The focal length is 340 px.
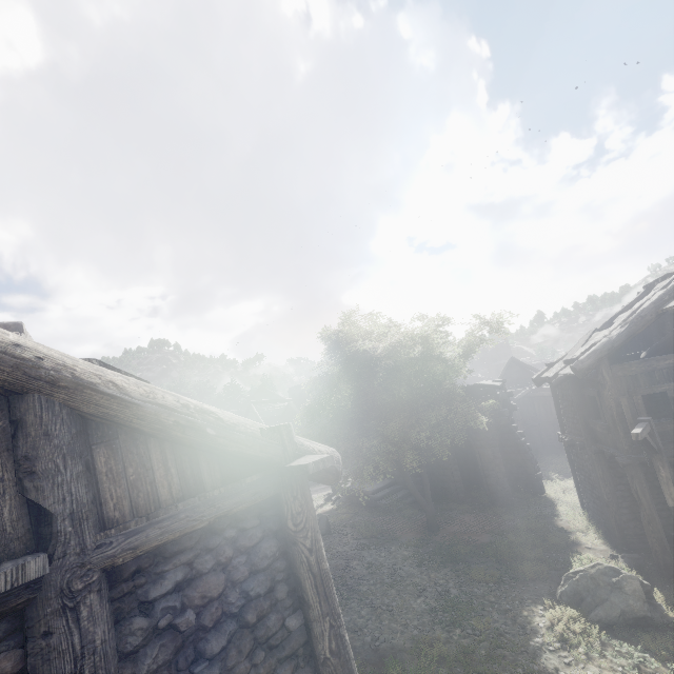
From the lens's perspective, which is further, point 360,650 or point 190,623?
point 360,650

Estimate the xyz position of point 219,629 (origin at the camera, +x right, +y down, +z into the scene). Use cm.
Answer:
(-117, 292, 337)

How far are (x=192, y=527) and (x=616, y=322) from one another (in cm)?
1751

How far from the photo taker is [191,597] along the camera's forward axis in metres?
3.30

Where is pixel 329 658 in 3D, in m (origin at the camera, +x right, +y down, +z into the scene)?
(-0.09, 3.78, 3.96)

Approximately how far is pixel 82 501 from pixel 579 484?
1879 centimetres

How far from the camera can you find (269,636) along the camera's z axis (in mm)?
3705

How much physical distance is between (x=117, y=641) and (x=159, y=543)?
720mm

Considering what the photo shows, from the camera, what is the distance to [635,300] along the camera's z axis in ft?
50.6

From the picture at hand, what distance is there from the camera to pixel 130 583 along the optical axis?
9.87ft

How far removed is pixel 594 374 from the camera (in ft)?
39.2

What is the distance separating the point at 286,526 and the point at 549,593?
1097cm

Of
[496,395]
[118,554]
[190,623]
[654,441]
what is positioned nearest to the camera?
[118,554]

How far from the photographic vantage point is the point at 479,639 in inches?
350

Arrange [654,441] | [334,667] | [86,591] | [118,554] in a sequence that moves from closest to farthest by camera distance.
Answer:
[86,591] → [118,554] → [334,667] → [654,441]

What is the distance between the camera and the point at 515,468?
69.3ft

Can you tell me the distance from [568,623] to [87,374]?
41.0 ft

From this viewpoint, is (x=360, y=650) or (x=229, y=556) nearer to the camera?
(x=229, y=556)

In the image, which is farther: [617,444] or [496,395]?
[496,395]

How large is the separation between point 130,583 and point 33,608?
0.68 meters

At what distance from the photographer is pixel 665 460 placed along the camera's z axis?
905 cm

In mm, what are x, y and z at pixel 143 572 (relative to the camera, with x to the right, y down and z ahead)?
(-1781, 2169, 3105)

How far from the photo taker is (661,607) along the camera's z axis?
8875 millimetres
